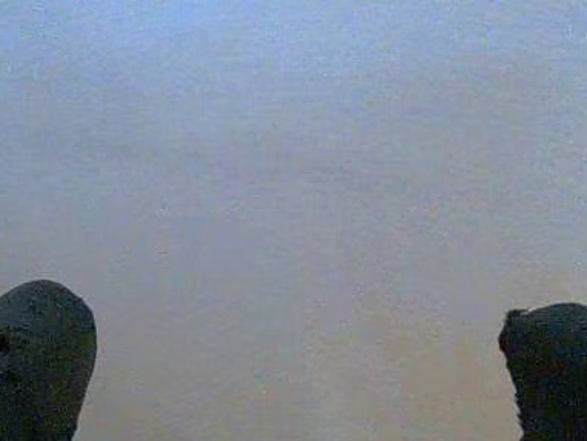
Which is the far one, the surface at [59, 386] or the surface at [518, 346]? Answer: The surface at [518, 346].
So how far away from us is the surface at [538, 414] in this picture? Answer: 3.7 inches.
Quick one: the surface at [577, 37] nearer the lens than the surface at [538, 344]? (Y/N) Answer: N.
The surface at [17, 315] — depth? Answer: 3.2 inches.
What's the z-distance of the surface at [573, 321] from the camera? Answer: 3.6 inches.
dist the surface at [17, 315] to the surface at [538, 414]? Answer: 3.0 inches.
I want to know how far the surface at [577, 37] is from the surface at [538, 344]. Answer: 4.9 inches.
